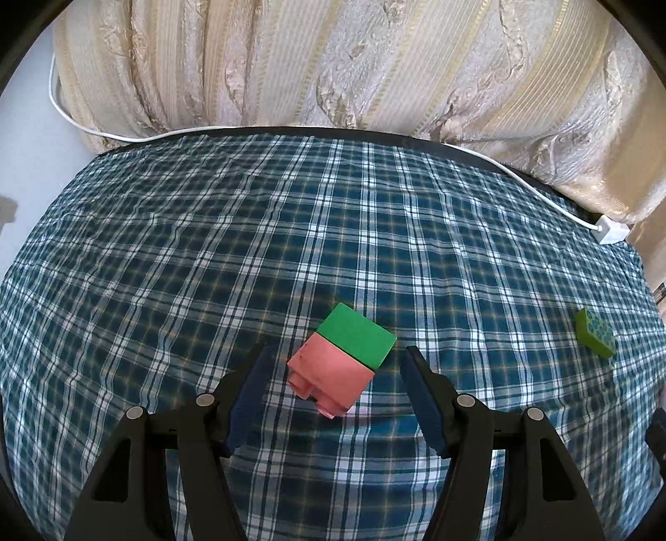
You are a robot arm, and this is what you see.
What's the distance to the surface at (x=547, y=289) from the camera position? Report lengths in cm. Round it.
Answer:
18 centimetres
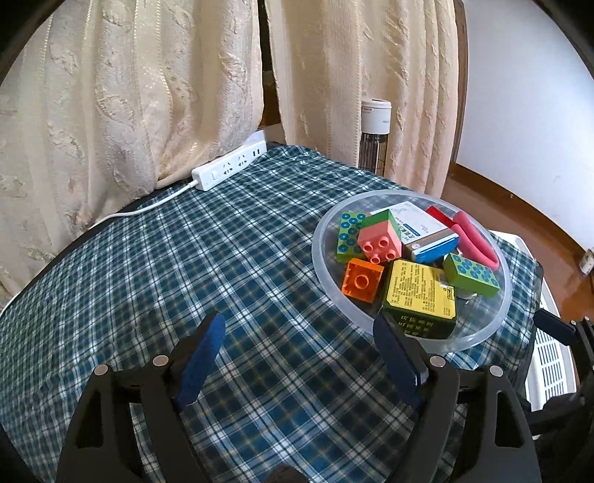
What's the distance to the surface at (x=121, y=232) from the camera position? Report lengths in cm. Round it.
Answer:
34 centimetres
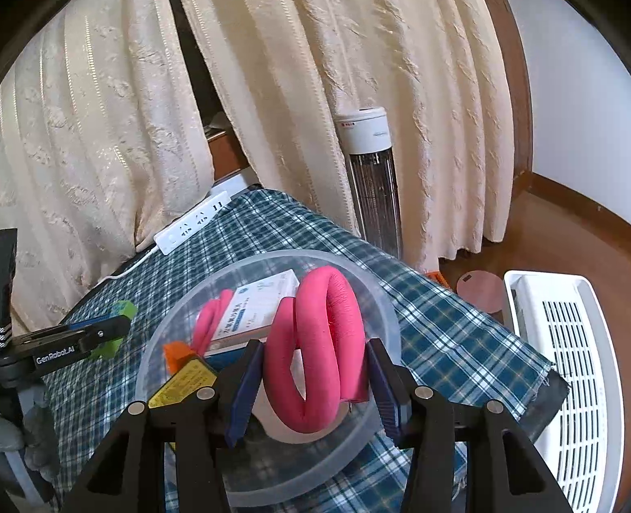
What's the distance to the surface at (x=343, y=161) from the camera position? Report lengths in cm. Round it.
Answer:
51 centimetres
